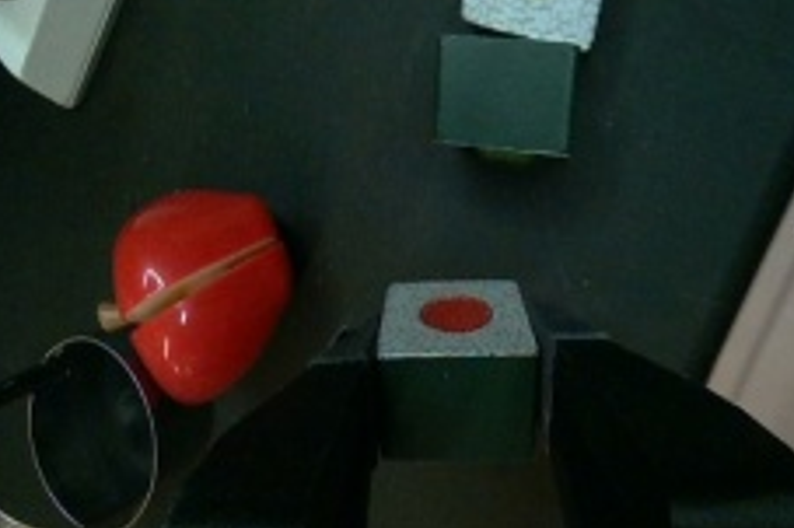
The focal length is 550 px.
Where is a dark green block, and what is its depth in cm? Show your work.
Position in the image: (494, 92)
Edges: (441, 89), (570, 100)
Apparent size = sqrt((570 - 441)^2 + (100 - 89)^2) = 129 px
Physical size ≈ 3.5 cm
Depth = focal length * physical size / apparent size = 550 * 3.5 / 129 = 14.9 cm
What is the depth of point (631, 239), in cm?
18.0
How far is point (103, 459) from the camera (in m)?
0.22
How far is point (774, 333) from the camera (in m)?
0.17
